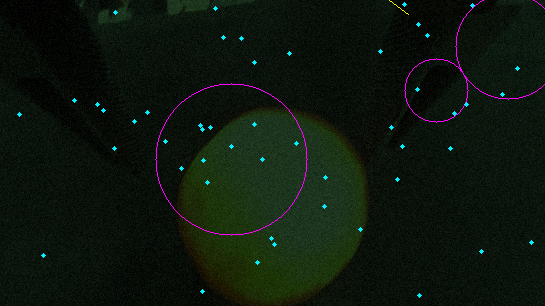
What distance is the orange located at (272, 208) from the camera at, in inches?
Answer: about 3.3 inches
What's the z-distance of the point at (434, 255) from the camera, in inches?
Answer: about 5.2 inches
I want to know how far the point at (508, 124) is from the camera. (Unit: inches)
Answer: about 6.8 inches
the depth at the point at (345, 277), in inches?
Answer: about 5.1 inches
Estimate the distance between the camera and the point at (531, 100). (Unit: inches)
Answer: about 7.2 inches
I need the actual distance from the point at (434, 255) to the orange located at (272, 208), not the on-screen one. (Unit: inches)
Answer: about 3.7 inches
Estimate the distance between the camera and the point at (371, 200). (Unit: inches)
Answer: about 6.0 inches
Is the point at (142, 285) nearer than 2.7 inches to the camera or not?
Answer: no
